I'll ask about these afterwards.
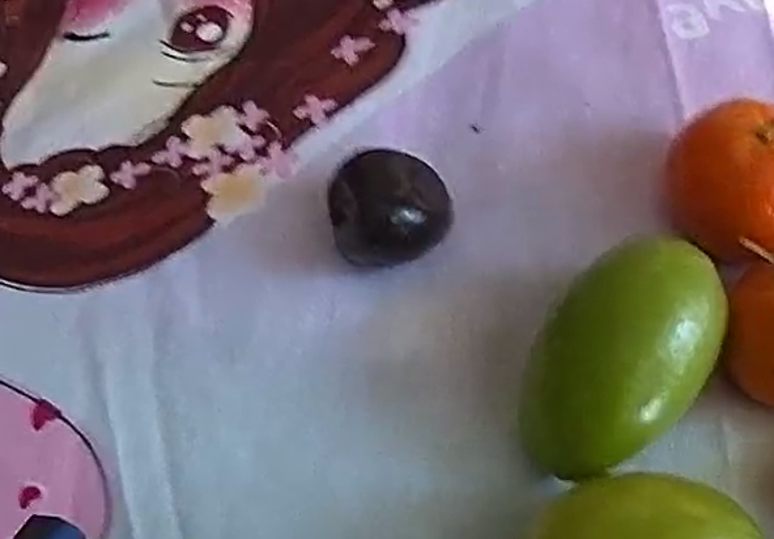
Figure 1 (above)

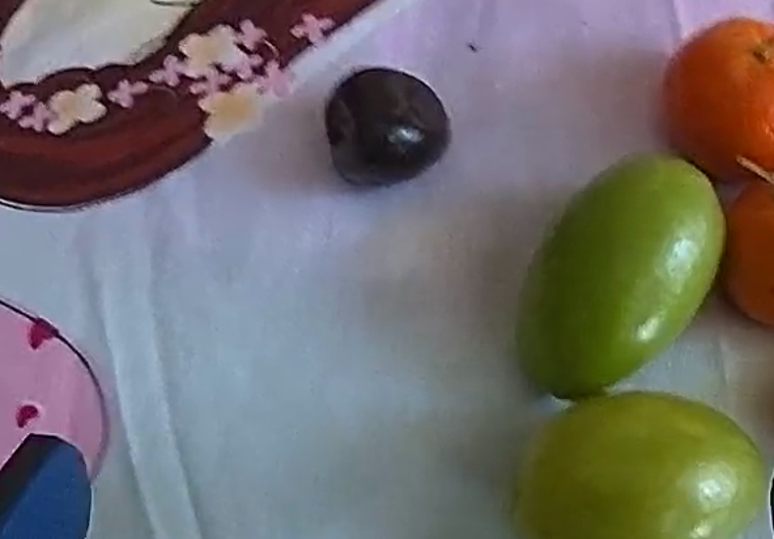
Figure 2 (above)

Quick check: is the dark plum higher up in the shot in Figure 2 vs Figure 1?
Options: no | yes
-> yes
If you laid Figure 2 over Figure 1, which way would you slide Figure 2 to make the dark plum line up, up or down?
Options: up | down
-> down
